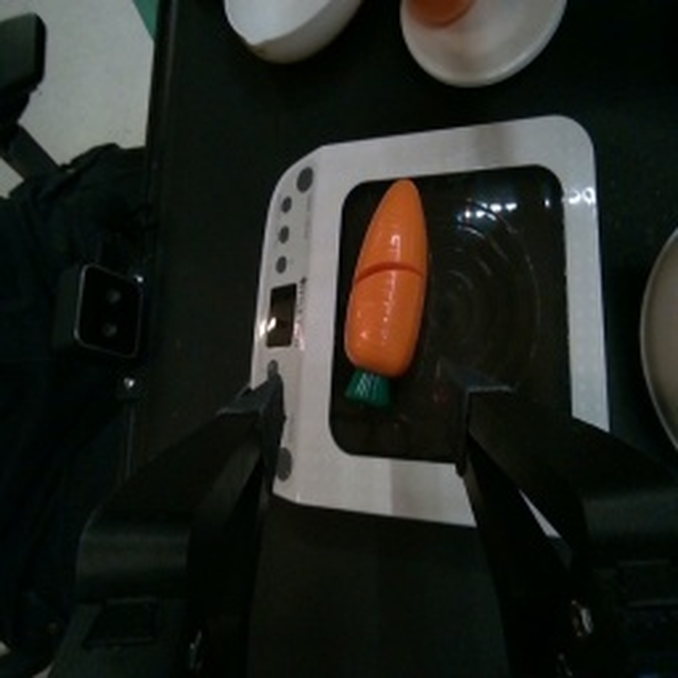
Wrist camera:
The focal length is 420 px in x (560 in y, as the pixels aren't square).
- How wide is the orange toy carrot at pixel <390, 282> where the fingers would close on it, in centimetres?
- 3.5 cm
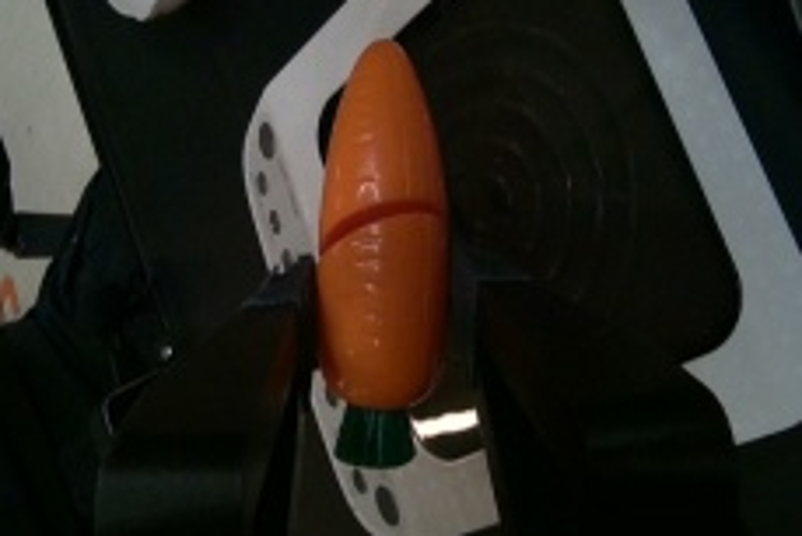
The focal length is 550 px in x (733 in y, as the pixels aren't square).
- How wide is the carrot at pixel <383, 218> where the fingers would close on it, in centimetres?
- 3.2 cm
